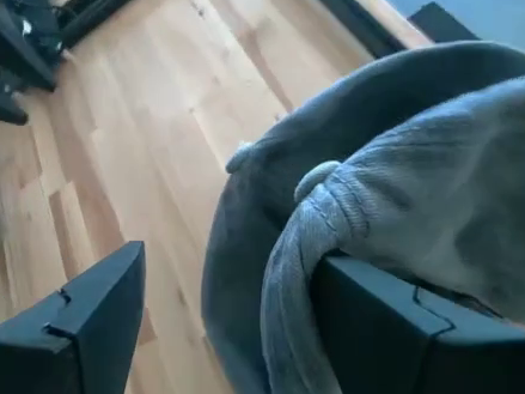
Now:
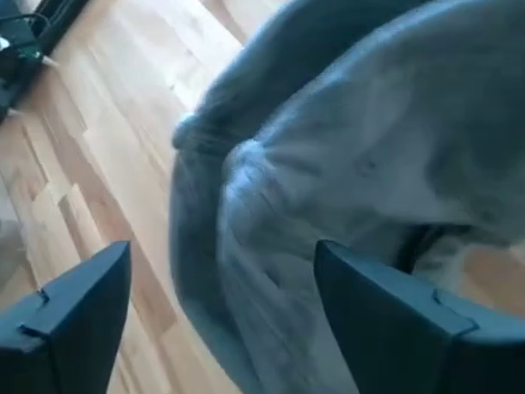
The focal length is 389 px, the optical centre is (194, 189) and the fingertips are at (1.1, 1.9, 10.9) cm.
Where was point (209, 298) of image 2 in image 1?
[232, 323]
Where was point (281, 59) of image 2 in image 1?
[352, 110]
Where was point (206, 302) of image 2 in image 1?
[227, 327]
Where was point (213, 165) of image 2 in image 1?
[256, 197]
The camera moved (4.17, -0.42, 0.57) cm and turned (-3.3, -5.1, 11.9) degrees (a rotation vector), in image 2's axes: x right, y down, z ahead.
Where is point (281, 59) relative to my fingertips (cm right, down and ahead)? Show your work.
Same point in image 1: (352, 110)
Lens distortion: small
With the camera's turn undone = (352, 110) rotated by (3.3, 5.1, -11.9) degrees = (373, 46)
Parallax in x = 373 - 281 = 92 px
Pixels from centre = 373 - 194 = 179 px
Depth = (focal length * move right - pixels from centre * move ahead) / parallax = (389 * 4.17 - 179 * 0.57) / 92 = (1622.13 - 102.03) / 92 = 1520.1 / 92 = 16.5 cm
Right of the camera = (x - centre x) * depth / focal length = (281 - 194) * 16.5 / 389 = 3.7 cm
Down from the camera = (y - centre y) * depth / focal length = (59 - 189) * 16.5 / 389 = -5.5 cm
From the fingertips = (right, down, depth) - fingertips = (3.7, -5.5, 16.5) - (1.1, 1.9, 10.9) = (2.6, -7.4, 5.6) cm
Would closing now pinch that exact spot? no
